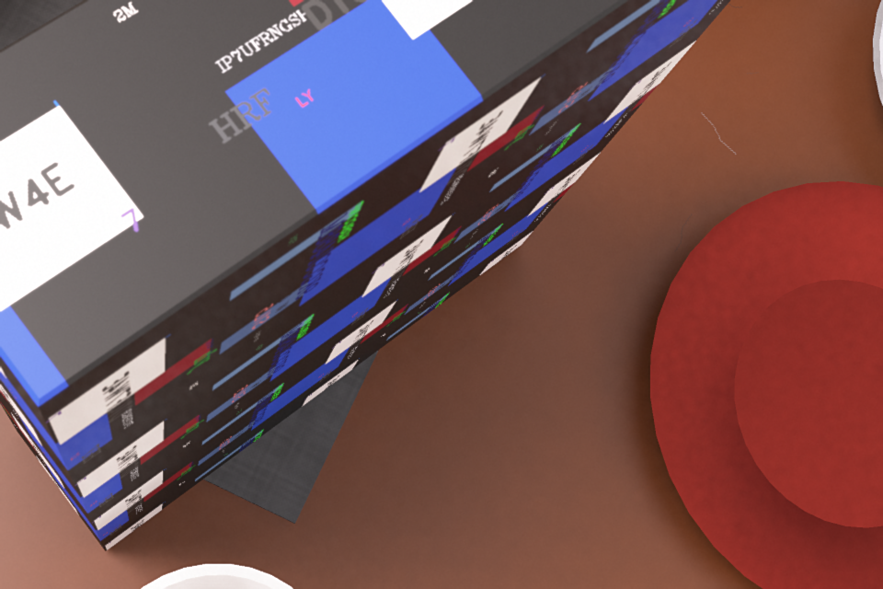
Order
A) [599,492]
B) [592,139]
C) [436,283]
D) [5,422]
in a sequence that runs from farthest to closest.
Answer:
[599,492], [5,422], [436,283], [592,139]

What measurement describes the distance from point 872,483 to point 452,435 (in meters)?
0.17

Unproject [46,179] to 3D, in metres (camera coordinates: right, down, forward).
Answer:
(-0.063, -0.018, 0.226)

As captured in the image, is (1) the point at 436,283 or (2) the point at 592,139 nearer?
(2) the point at 592,139

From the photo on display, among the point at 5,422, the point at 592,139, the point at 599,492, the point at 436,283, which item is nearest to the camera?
the point at 592,139

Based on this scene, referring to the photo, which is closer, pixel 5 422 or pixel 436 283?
pixel 436 283

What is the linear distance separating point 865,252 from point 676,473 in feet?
0.41

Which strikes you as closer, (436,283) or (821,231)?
(436,283)

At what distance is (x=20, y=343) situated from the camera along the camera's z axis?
0.22 meters

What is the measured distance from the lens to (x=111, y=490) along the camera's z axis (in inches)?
14.19

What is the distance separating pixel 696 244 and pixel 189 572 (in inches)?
10.32

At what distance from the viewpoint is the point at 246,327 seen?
284mm

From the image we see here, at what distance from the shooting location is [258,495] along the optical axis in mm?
505

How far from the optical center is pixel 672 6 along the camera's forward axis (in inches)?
11.64

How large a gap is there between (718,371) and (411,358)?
11.9 cm

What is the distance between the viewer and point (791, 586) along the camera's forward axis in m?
0.52

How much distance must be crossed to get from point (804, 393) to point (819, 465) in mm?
28

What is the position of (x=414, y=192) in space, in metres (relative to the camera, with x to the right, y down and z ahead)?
(-0.005, -0.020, 0.280)

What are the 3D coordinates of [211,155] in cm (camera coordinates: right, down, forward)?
(-3.8, -2.3, 23.2)

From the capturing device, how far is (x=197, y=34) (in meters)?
0.24

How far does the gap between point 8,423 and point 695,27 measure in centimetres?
28.4

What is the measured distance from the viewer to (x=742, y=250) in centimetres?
55.4

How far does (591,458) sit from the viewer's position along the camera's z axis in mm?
534
